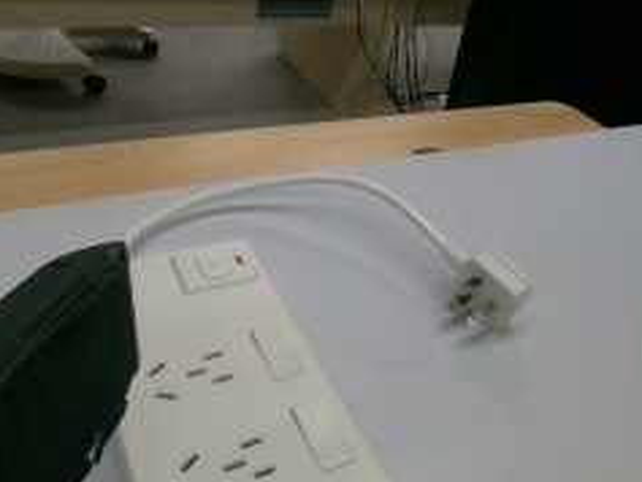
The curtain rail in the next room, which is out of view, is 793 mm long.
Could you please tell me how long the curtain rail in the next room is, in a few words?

793 mm long

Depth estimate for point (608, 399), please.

297 millimeters.

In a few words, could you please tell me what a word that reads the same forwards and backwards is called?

A palindrome

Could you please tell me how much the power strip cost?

I'm afraid I can't tell its price from the photo.

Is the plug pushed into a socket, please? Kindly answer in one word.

No

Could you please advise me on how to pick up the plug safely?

Hold it by its plastic body rather than pulling on the cable or touching the metal pins.

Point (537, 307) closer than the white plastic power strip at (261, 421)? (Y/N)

N.

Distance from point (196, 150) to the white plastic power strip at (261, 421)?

276 millimeters.

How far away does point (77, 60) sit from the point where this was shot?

1631 millimeters.

